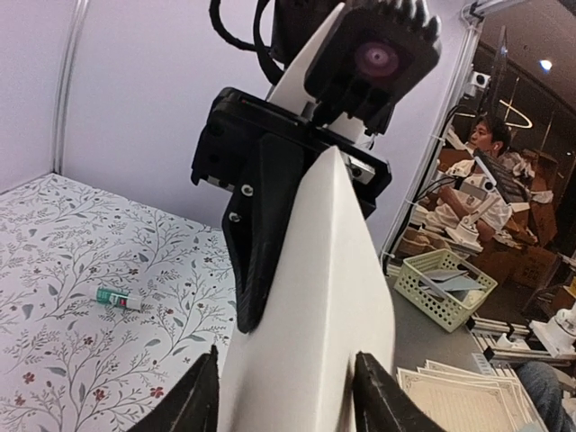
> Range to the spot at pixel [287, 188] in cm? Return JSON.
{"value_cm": 12.3}
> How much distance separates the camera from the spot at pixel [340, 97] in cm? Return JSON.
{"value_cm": 11.3}
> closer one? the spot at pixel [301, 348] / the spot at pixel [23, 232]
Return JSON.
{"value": "spot at pixel [301, 348]"}
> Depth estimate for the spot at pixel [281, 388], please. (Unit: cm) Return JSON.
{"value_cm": 7.6}
